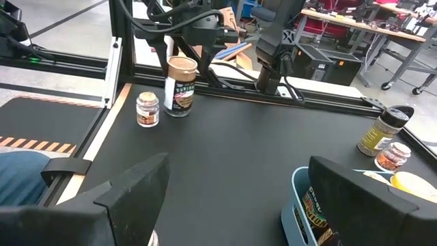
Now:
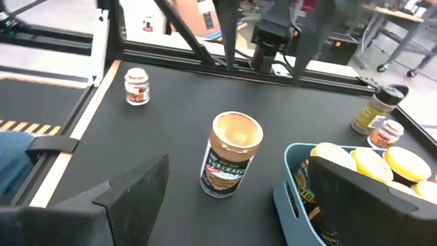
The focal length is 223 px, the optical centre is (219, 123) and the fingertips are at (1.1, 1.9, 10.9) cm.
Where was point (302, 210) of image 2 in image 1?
[312, 237]
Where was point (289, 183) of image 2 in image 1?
[297, 207]
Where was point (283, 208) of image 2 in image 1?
[292, 232]
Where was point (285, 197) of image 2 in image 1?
[293, 220]
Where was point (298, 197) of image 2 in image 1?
[306, 223]
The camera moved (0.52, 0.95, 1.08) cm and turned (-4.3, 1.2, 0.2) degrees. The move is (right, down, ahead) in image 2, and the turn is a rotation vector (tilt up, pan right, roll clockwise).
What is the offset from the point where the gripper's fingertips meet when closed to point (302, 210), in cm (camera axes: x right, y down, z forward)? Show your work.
Same point in image 1: (312, 237)
Lens distortion: small
Corrected for the turn = (312, 237) rotated by (4.3, -1.2, -0.2) degrees = (304, 216)
Shift in y = 216 - 210 = 6 px, too small to triangulate
Depth ~ 22.7 cm
Right of the camera = (x - centre x) * depth / focal length = (302 - 219) * 22.7 / 223 = 8.4 cm
Down from the camera = (y - centre y) * depth / focal length = (210 - 123) * 22.7 / 223 = 8.9 cm
From the fingertips = (right, down, depth) - fingertips = (8.4, 8.9, 22.7) - (1.1, 1.9, 10.9) = (7.3, 7.0, 11.8) cm
Between the fingers? no
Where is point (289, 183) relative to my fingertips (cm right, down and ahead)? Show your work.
Same point in image 1: (297, 207)
Lens distortion: small
Corrected for the turn = (297, 207) rotated by (4.3, -1.2, -0.2) degrees = (290, 188)
Shift in y = 188 - 183 = 5 px, too small to triangulate
Depth ~ 26.0 cm
Right of the camera = (x - centre x) * depth / focal length = (289 - 219) * 26.0 / 223 = 8.2 cm
Down from the camera = (y - centre y) * depth / focal length = (183 - 123) * 26.0 / 223 = 7.0 cm
From the fingertips = (right, down, depth) - fingertips = (8.2, 7.0, 26.0) - (1.1, 1.9, 10.9) = (7.1, 5.1, 15.1) cm
Between the fingers? no
